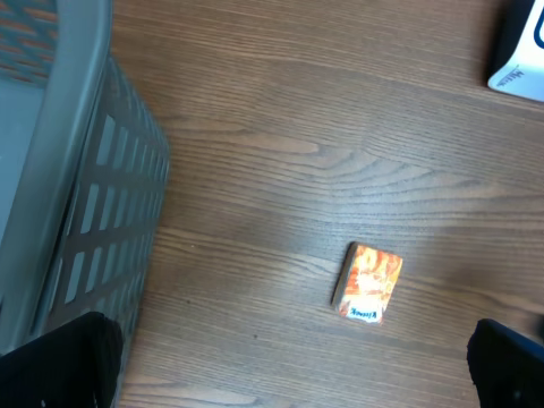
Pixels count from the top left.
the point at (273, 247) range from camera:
40.4 centimetres
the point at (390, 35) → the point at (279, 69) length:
13.2 centimetres
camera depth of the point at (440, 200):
40.3 centimetres
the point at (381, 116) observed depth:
40.6 centimetres
